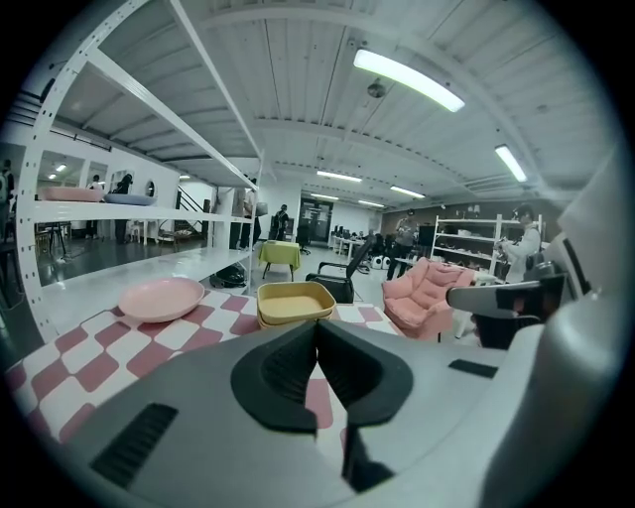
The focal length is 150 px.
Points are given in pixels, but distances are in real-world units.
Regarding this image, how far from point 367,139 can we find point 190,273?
3.298 meters

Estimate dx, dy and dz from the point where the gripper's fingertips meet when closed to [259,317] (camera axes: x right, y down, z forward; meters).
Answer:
(-0.125, 0.088, 0.174)

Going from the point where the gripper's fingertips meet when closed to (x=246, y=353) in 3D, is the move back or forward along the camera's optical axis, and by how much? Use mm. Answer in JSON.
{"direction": "back", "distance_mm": 50}

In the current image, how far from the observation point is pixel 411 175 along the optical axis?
11.774 feet

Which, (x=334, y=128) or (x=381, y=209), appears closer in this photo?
(x=334, y=128)

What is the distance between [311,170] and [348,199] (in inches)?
67.20

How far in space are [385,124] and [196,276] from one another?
3.245 m

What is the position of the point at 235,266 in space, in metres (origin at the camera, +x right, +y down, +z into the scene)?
(-1.058, 0.233, 1.832)

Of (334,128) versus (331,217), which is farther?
(331,217)

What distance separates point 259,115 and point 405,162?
3.333 meters

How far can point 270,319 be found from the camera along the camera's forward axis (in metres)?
0.265

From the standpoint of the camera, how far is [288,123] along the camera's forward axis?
219.1 centimetres

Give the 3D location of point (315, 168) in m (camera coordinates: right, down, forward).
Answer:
(-0.025, -2.521, 4.339)

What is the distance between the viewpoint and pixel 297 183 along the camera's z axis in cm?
493.7

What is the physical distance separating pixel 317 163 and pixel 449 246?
4685 mm

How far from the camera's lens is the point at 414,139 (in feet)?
7.022

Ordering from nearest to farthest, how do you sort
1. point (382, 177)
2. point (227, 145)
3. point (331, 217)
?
point (227, 145), point (382, 177), point (331, 217)

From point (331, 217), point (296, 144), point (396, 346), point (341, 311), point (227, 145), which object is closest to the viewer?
point (396, 346)

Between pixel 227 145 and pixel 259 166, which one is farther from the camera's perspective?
pixel 259 166

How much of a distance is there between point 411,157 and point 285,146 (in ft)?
9.446

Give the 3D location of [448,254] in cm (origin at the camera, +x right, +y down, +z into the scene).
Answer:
(402.5, 17.3, 364.8)

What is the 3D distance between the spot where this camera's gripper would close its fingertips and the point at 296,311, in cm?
25.3

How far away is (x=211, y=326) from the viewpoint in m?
0.282

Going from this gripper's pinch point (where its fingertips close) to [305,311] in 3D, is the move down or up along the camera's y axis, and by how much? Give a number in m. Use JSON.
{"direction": "down", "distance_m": 0.097}

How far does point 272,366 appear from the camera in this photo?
0.199ft

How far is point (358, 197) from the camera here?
5.151 meters

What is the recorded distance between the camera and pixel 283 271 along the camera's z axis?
3234 millimetres
